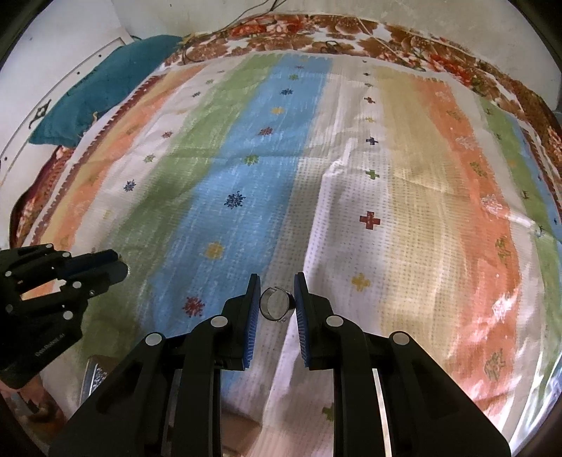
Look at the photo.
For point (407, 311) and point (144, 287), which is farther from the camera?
Point (144, 287).
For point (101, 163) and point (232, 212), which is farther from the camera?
Point (101, 163).
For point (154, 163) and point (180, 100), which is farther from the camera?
Point (180, 100).
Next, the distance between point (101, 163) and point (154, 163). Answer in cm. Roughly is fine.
18cm.
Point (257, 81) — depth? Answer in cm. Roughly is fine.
35cm.
